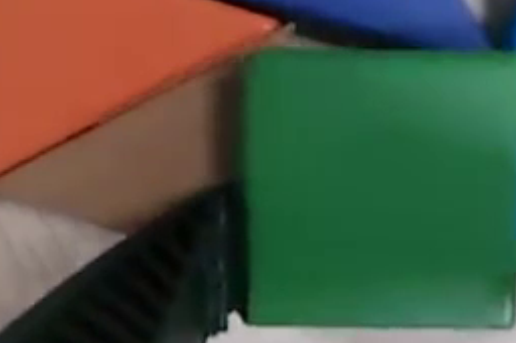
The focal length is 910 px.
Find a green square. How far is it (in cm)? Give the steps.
Position in the image: (383, 158)
Endpoints: (381, 326), (385, 52)
Size in pixels = √((385 - 381)² + (326 - 52)²) = 274 px
True size ≈ 4.0 cm
Depth = focal length · true size / size in pixels = 910 · 4.0 / 274 = 13.3 cm
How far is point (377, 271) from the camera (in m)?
0.130
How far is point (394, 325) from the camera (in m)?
0.131
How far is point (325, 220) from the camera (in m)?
0.129
